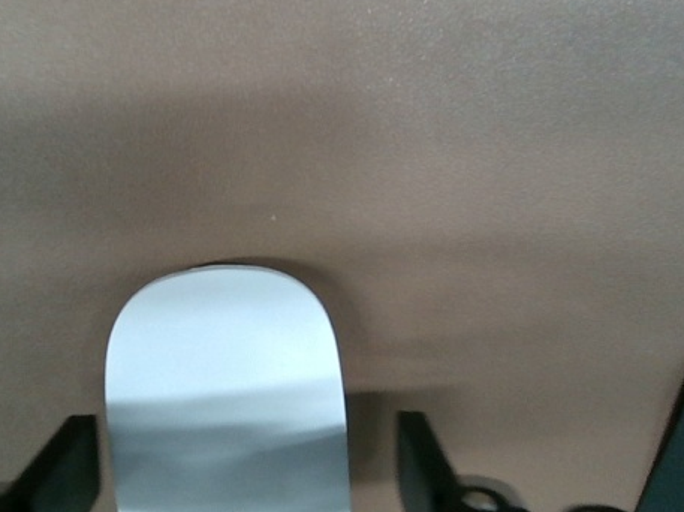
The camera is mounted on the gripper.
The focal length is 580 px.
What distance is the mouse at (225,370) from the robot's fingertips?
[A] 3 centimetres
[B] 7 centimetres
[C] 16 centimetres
A

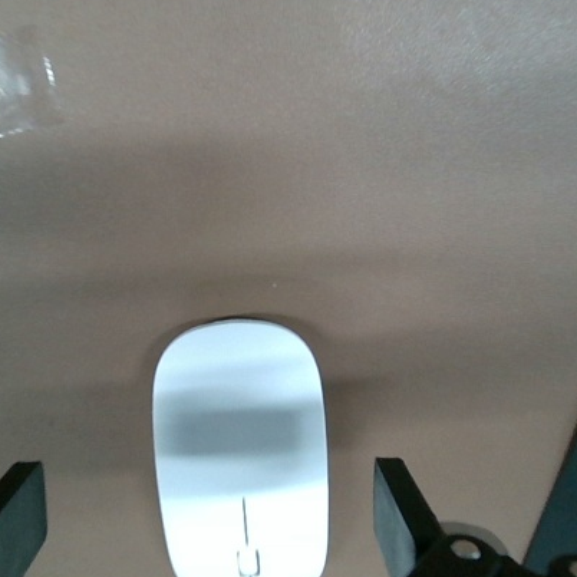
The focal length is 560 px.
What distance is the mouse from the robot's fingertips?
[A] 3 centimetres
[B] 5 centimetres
A

